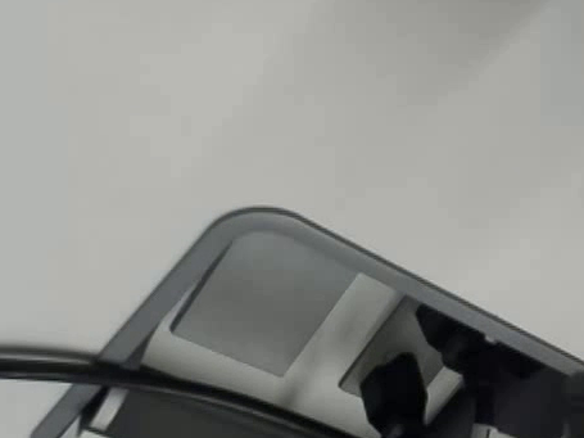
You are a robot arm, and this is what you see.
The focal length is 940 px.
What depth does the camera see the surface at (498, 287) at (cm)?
28.6
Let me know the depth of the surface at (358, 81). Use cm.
23.8
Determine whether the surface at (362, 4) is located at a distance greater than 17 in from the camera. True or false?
false
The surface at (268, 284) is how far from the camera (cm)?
29.4
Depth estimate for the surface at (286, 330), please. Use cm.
31.0
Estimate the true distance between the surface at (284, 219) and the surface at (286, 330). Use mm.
52
